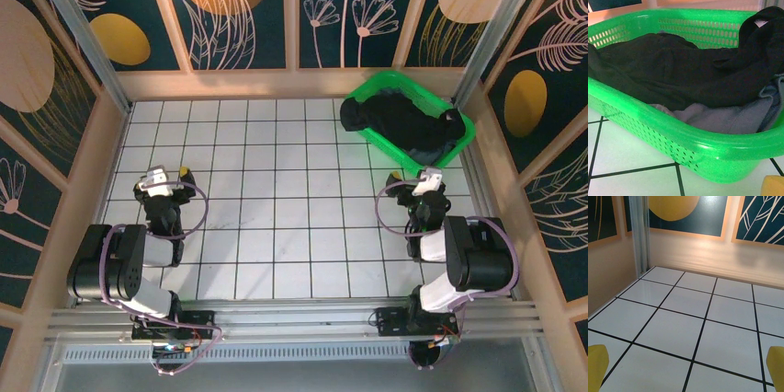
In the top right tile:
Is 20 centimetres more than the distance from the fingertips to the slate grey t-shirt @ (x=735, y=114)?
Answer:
Yes
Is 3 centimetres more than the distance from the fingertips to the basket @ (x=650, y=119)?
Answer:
No
